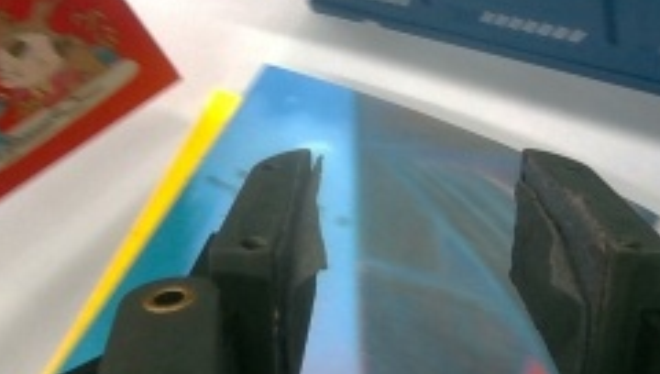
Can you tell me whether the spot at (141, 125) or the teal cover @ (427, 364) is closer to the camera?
The teal cover @ (427, 364)
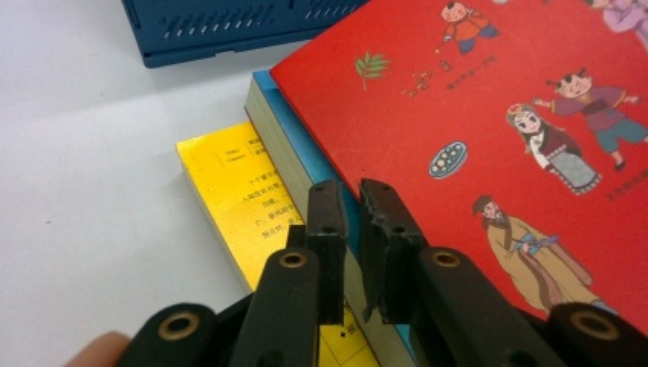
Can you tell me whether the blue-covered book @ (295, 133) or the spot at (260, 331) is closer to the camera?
The spot at (260, 331)
